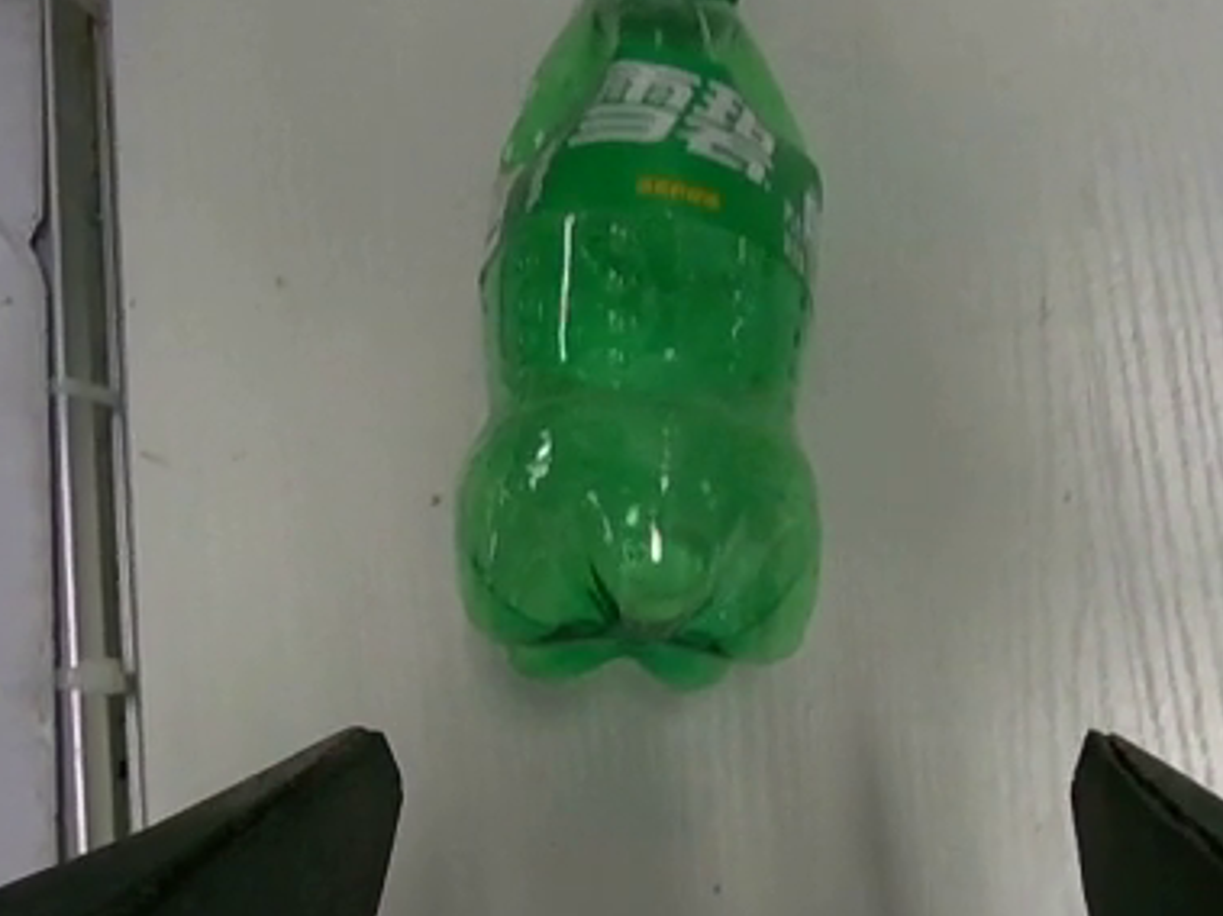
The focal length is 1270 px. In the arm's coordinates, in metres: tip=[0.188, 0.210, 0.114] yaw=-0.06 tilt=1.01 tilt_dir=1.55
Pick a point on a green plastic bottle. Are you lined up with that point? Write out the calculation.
Green plastic bottle: pixel (637, 517)
Spot straight below the gripper: (791, 772)
Error right in the image ≈ -0.020 m
Error up in the image ≈ 0.040 m
Image right, in the arm's axes = (cos(yaw), sin(yaw)) = (cos(-0.06), sin(-0.06)) = (0.998, -0.060)
Image up, in the arm's axes = (-sin(yaw), cos(yaw)) = (0.060, 0.998)
Move = error right * image right + error up * image up = -0.020 * (0.998, -0.060) + 0.040 * (0.060, 0.998) = (-0.018, 0.041) m
Target = tip + move = (0.188, 0.210) + (-0.018, 0.041) = (0.170, 0.251) m
Distance to move = sqrt((-0.018)^2 + 0.041^2) = 0.045 m
Lined up (within 0.02 m)? 0.045 >= 0.02, so no
